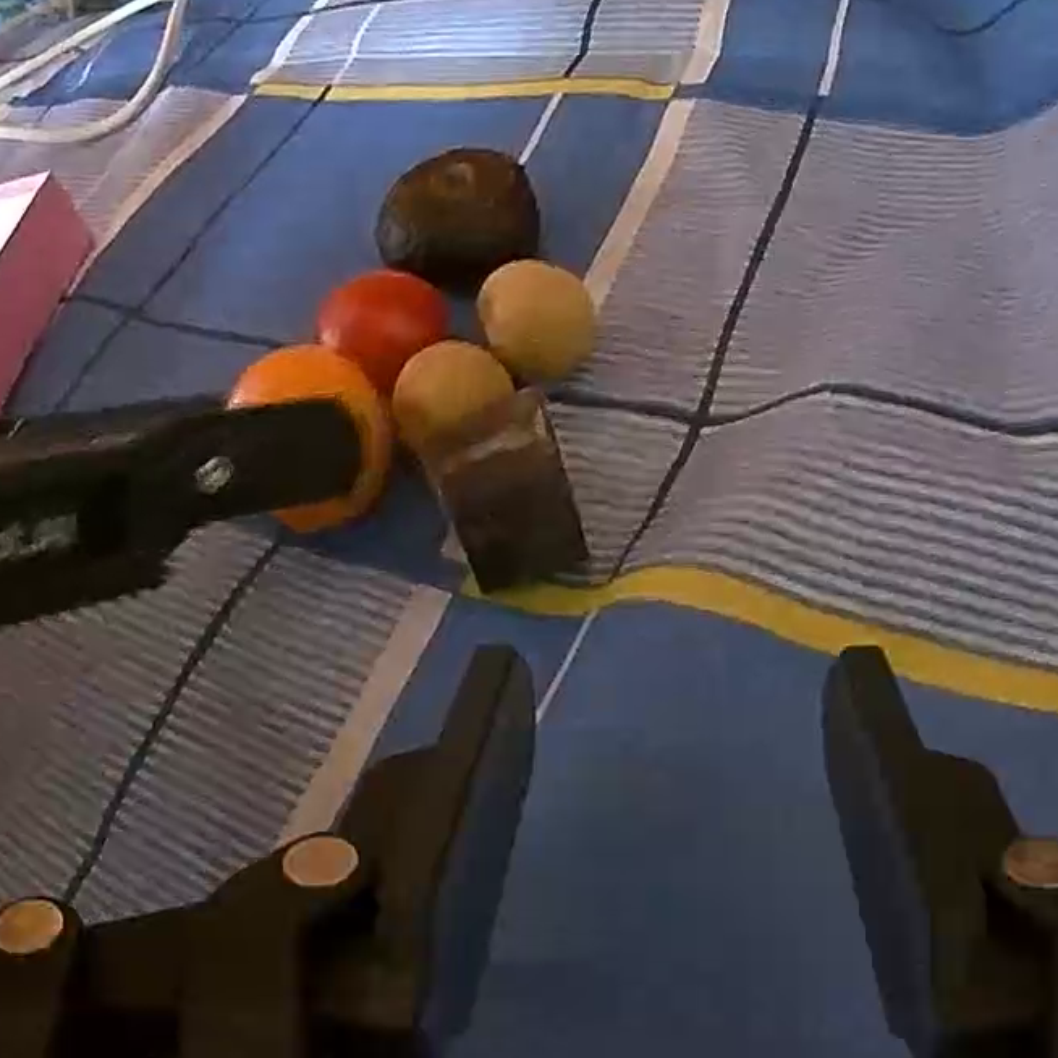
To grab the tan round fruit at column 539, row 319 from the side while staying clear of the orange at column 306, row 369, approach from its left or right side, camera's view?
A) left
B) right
B

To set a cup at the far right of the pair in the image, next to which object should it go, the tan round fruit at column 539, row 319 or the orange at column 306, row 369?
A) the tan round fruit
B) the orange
A

